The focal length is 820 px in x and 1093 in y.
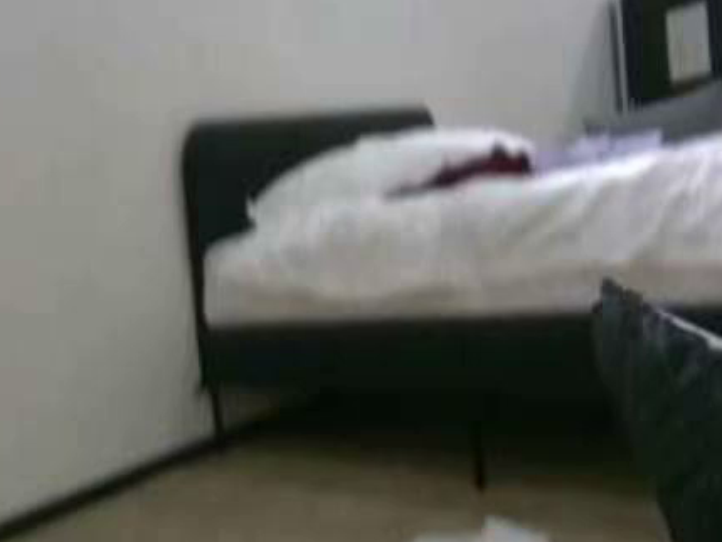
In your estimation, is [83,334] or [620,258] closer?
[620,258]

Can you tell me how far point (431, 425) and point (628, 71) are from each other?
3.120 meters

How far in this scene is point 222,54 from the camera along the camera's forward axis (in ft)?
9.304

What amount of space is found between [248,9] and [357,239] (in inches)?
39.50

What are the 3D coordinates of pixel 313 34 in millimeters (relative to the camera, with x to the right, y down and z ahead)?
(-191, -674, 3199)

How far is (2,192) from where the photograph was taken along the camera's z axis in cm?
217.1

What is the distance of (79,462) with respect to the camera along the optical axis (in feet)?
7.535

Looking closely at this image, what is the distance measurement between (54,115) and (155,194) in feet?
1.286

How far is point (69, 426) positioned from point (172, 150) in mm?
767

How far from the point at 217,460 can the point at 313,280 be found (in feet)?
1.957

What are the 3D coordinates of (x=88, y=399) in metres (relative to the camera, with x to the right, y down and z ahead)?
(-0.807, 0.286, 2.338)

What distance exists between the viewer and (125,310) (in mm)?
2467

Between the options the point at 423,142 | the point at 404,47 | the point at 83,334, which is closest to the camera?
the point at 83,334

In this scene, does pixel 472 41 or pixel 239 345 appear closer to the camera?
pixel 239 345

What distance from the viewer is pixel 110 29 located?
8.149 feet

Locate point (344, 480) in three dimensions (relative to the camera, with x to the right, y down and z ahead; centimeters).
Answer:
(-5.2, 42.8, 225.5)

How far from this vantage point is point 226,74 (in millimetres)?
2842

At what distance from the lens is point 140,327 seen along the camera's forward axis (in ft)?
8.217

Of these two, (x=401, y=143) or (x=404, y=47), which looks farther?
(x=404, y=47)

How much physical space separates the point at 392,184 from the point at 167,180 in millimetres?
723

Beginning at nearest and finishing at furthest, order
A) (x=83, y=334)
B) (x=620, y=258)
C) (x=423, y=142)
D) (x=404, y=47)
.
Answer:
(x=620, y=258)
(x=83, y=334)
(x=423, y=142)
(x=404, y=47)

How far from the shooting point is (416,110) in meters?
3.658

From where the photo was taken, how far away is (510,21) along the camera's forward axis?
4297 millimetres
